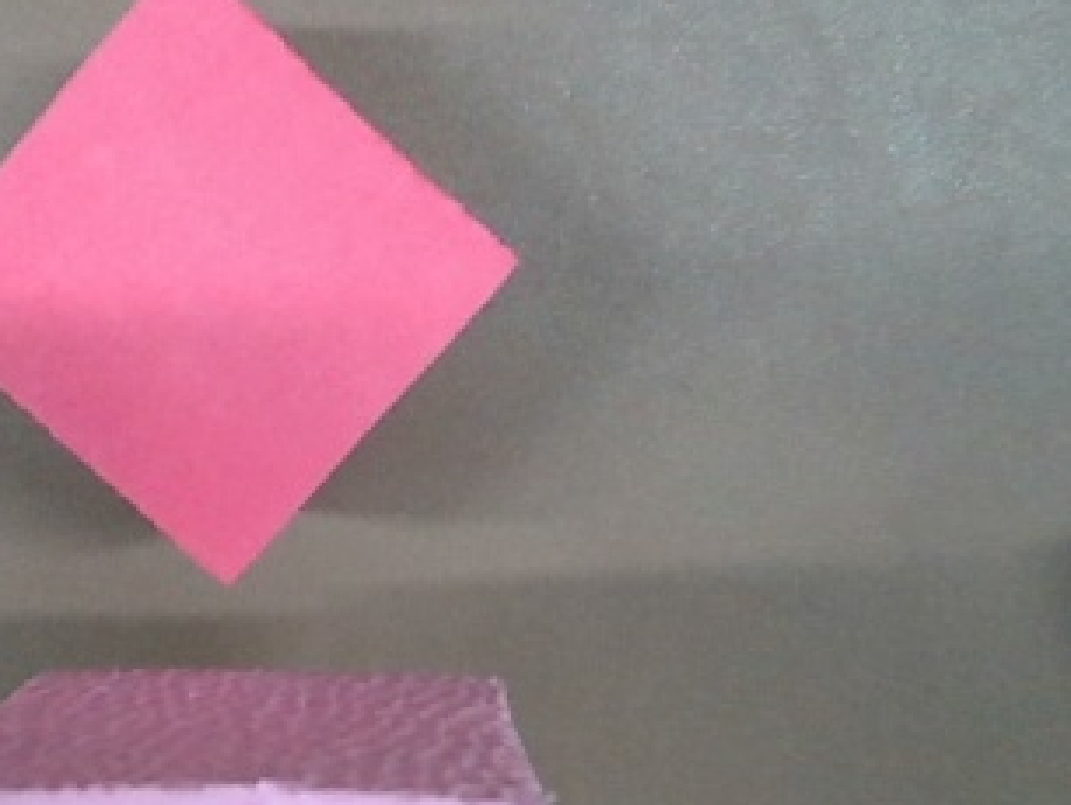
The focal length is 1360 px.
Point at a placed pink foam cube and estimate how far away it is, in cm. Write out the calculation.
Position in the image: (208, 274)
Opposite edges: (39, 124), (376, 419)
Size in the image = √((376 − 39)² + (419 − 124)²) = 448 px
Actual size ≈ 5.8 cm
Depth = focal length × actual size / size in the image = 1360 × 5.8 / 448 = 17.6 cm
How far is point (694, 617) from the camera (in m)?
0.244
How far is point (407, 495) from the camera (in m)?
0.241
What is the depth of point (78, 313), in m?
0.177
